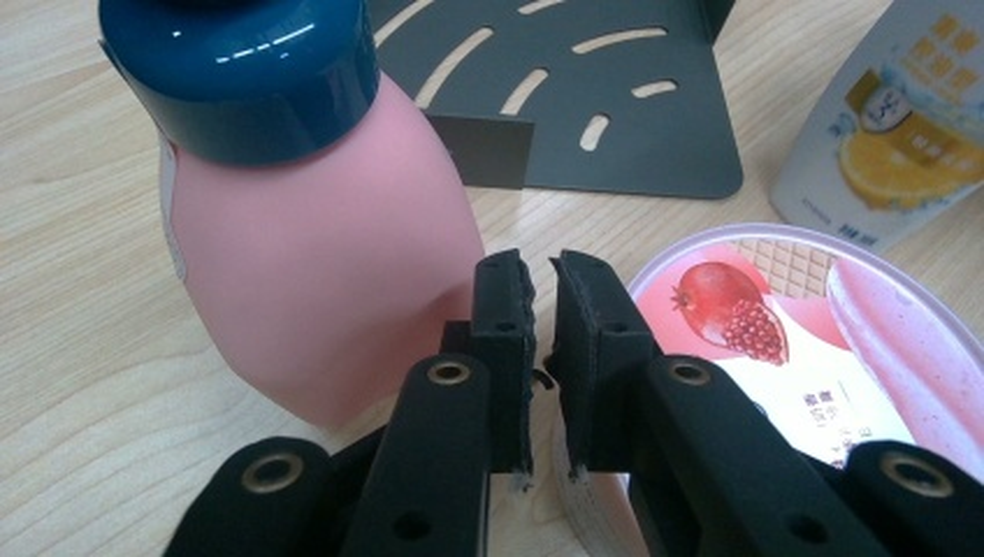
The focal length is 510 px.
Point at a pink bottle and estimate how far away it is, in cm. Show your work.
Pixel: (319, 221)
Edge pixels: (167, 231), (438, 140)
Apparent span = √((438 - 167)² + (231 - 140)²) = 286 px
Real span ≈ 5.6 cm
Depth = focal length × real span / apparent span = 510 × 5.6 / 286 = 10.0 cm
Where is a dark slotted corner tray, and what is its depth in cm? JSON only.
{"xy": [664, 154], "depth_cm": 23.3}
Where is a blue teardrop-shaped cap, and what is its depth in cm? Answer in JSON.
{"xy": [251, 73], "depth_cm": 6.9}
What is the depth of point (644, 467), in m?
0.075
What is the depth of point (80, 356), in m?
0.178
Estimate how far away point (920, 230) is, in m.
0.225
